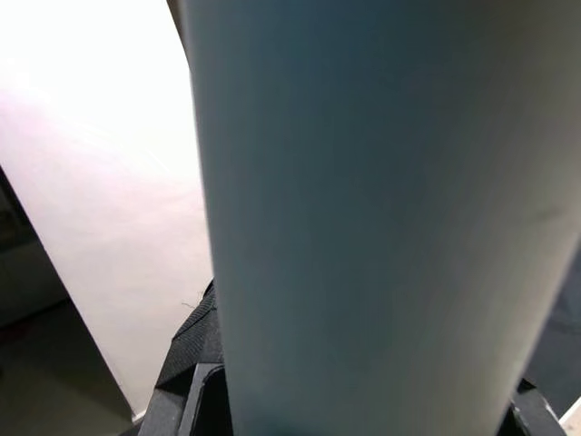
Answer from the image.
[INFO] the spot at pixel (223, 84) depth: 45 mm
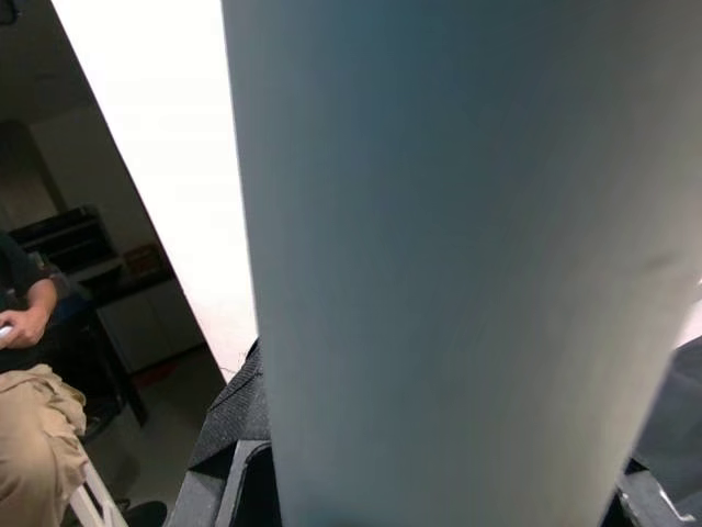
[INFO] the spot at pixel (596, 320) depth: 51 mm
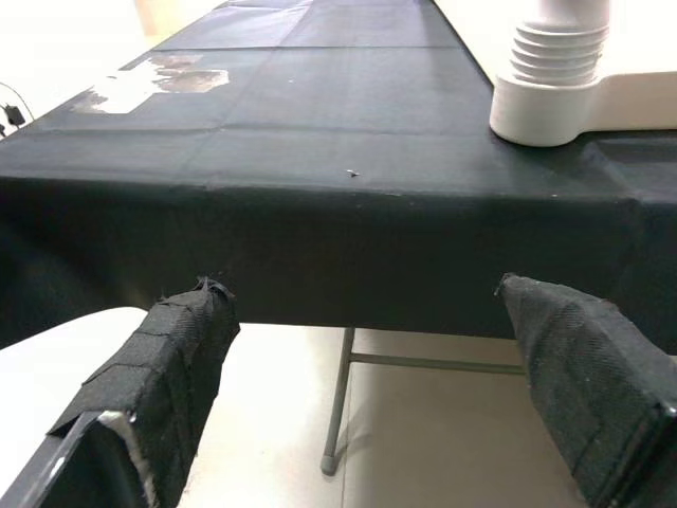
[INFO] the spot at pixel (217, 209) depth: 251 mm
